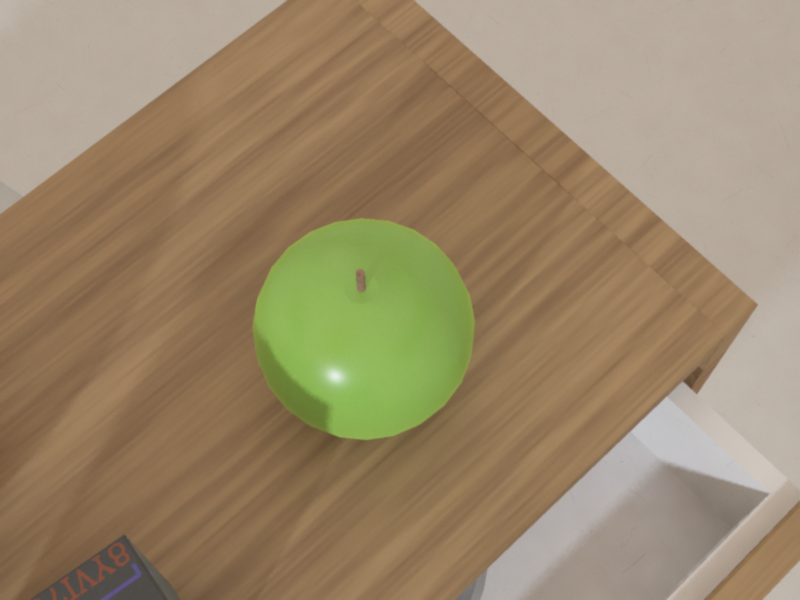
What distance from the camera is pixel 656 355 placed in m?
0.400

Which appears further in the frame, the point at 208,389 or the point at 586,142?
the point at 586,142

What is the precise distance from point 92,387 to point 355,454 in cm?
8.6

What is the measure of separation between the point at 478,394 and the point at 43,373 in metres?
0.137

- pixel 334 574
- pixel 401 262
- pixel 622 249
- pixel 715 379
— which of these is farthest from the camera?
pixel 715 379

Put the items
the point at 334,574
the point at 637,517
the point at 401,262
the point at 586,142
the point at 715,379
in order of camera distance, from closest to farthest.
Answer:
the point at 401,262 < the point at 334,574 < the point at 637,517 < the point at 715,379 < the point at 586,142

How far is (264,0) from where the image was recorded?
1851 millimetres

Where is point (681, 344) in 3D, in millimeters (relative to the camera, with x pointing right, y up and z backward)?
(90, -14, -401)

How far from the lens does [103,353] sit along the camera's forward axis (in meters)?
0.400

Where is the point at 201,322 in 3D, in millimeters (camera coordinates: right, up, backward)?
(-64, -7, -404)

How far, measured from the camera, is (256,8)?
1845 mm

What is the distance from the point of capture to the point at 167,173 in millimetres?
425

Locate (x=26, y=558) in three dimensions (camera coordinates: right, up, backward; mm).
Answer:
(-111, -77, -374)

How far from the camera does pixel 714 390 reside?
5.298 feet

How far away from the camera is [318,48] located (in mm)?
445

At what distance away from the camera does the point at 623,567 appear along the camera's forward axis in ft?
1.488

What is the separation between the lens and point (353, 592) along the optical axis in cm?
37.0

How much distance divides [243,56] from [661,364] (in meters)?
0.180

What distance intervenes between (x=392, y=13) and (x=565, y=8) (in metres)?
1.454

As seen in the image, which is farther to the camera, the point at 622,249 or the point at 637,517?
the point at 637,517

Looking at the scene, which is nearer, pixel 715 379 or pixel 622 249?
pixel 622 249

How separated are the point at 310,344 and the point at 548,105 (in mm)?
1486

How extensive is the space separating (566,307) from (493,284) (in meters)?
0.025
